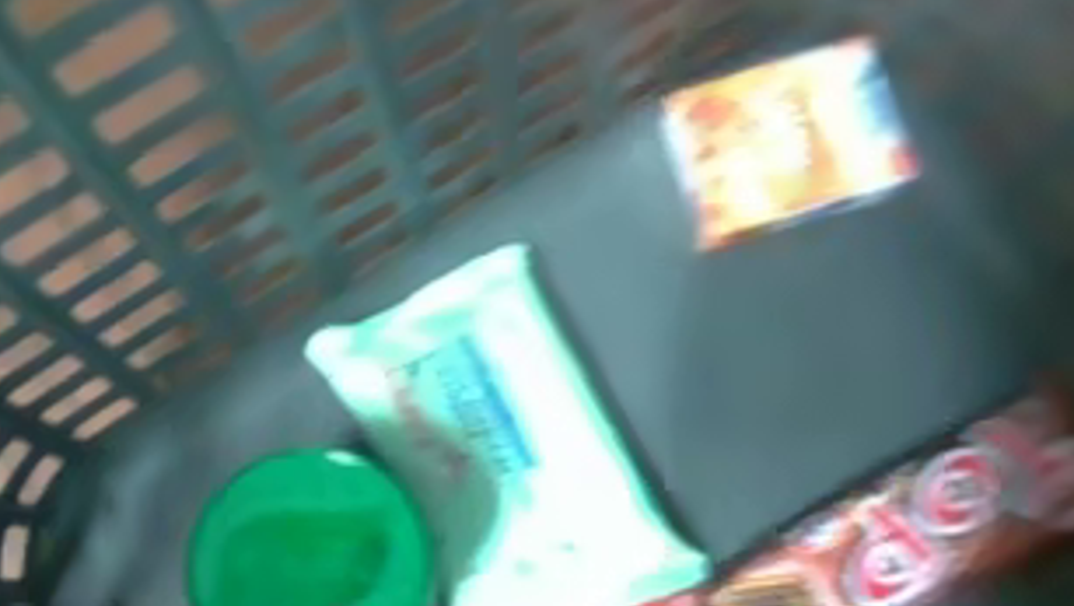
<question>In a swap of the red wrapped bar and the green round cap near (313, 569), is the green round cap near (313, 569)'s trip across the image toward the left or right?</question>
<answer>Right.</answer>
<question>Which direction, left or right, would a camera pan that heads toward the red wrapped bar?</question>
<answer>Right.</answer>
